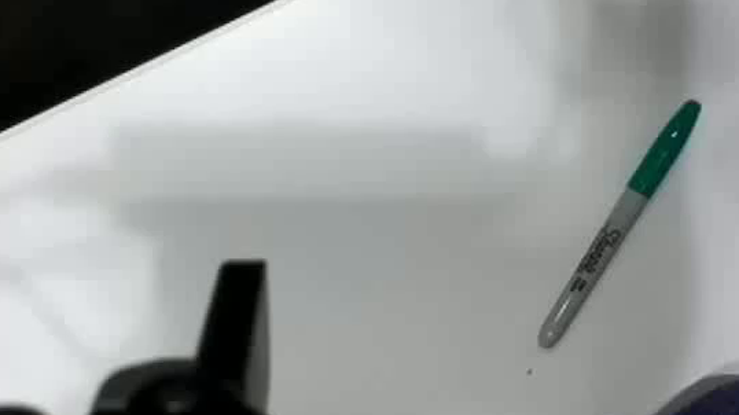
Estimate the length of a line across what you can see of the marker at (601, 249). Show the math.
Actual size ~ 13.5 cm
Edge pixels: (540, 345), (696, 102)
Apparent size = sqrt((696 - 540)**2 + (345 - 102)**2) = 289 px
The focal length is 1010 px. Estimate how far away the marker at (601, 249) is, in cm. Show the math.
Depth = focal length * actual size / apparent size = 1010 * 13.5 / 289 = 47.2 cm
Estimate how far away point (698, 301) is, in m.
0.492
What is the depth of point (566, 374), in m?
0.488
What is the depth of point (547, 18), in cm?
46.4
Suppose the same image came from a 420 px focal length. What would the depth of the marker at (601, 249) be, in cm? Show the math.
Depth = focal length * actual size / apparent size = 420 * 13.5 / 289 = 19.6 cm
